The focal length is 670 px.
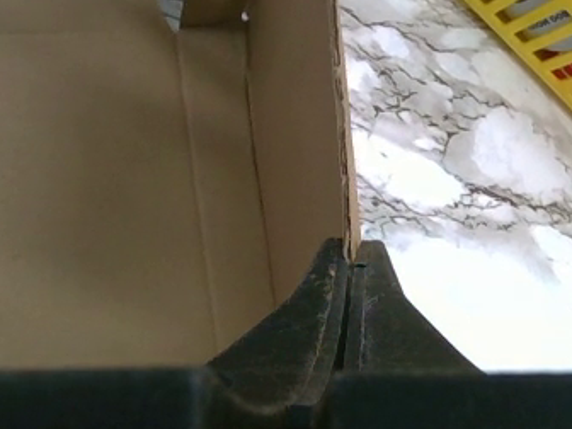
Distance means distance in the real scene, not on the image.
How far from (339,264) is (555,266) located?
0.250 m

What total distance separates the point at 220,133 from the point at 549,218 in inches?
7.13

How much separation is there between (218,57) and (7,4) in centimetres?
7.8

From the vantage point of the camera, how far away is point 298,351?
0.289 ft

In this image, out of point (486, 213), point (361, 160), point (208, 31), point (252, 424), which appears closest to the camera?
point (252, 424)

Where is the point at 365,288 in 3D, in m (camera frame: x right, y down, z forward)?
(0.013, 0.012, 0.113)

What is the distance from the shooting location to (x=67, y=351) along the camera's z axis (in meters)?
0.251

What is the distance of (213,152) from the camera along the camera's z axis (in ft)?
0.898

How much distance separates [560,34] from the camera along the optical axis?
0.293m

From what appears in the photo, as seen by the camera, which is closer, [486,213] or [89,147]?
[89,147]

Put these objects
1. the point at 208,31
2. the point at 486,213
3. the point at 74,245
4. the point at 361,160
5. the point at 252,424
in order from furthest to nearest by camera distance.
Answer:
the point at 486,213 → the point at 361,160 → the point at 208,31 → the point at 74,245 → the point at 252,424

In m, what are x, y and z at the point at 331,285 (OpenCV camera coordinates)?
(0.008, 0.012, 0.116)

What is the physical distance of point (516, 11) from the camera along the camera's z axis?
11.90 inches

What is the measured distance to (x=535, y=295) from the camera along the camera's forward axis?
1.094ft

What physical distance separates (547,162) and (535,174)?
0.037 feet

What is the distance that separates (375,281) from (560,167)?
269 millimetres

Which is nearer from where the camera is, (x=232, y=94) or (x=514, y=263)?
(x=232, y=94)

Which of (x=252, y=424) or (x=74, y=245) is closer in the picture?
(x=252, y=424)

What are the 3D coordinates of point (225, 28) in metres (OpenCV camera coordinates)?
(-0.024, -0.076, 0.276)

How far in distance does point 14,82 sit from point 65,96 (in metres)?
0.017

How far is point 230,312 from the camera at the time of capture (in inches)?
10.73

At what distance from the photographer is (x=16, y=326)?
246mm

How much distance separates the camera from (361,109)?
1.007ft
